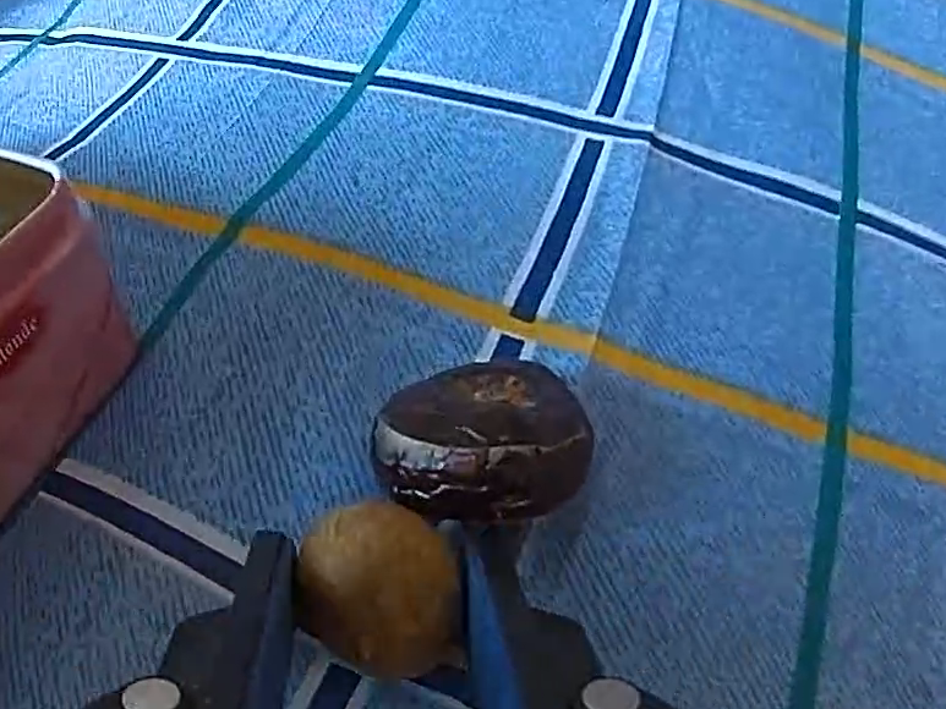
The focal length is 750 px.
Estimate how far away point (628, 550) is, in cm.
13.1
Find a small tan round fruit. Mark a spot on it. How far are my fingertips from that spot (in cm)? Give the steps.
Where the fingertips would meet: pixel (377, 567), depth ~ 12.9 cm
Small tan round fruit: pixel (372, 576), depth ~ 10.7 cm
Forward = object depth - fingertip depth = 10.7 - 12.9 = -2.2 cm
Right of the fingertips ~ -0.1 cm
Down from the fingertips ~ -0.5 cm
Total distance = sqrt(forward**2 + right**2 + down**2) = sqrt((-2.2)**2 + (-0.1)**2 + (-0.5)**2) = 2.3 cm
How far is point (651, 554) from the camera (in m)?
0.130
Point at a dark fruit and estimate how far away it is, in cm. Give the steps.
Location: (481, 444)
Opposite edges: (372, 450), (593, 435)
Size in pixels = sqrt((593 - 372)**2 + (450 - 435)**2) = 222 px
Physical size ~ 3.8 cm
Distance = focal length * physical size / size in pixels = 750 * 3.8 / 222 = 12.8 cm
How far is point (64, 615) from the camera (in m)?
0.125
